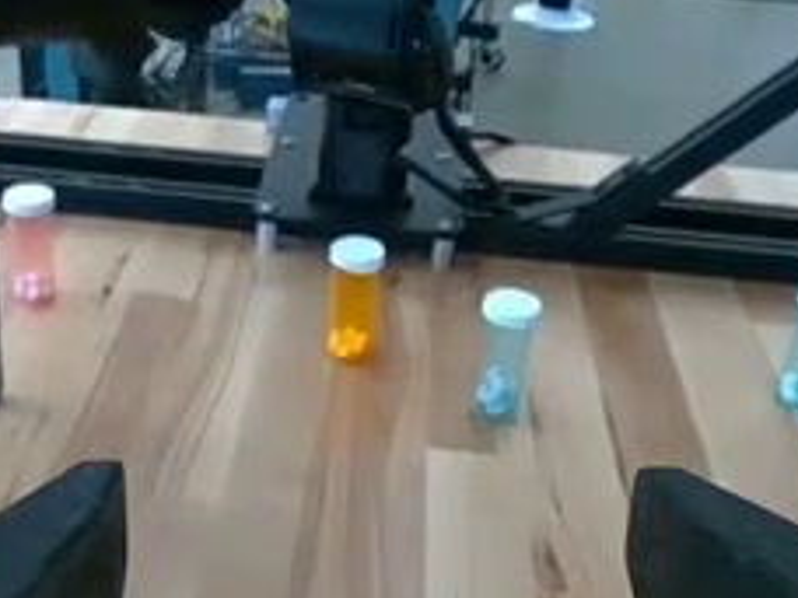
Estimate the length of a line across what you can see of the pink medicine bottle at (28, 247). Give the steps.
Actual span ≈ 6.6 cm
Edges: (28, 183), (28, 302)
Apparent span = 302 - 183 = 119 px
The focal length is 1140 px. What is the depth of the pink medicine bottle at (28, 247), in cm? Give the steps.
Distance from the camera = focal length × actual span / apparent span = 1140 × 6.6 / 119 = 63.2 cm
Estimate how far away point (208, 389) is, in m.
0.57
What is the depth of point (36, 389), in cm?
56.1
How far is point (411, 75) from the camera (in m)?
0.65
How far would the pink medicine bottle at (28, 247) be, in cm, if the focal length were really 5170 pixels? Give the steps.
Distance from the camera = focal length × actual span / apparent span = 5170 × 6.6 / 119 = 286.7 cm
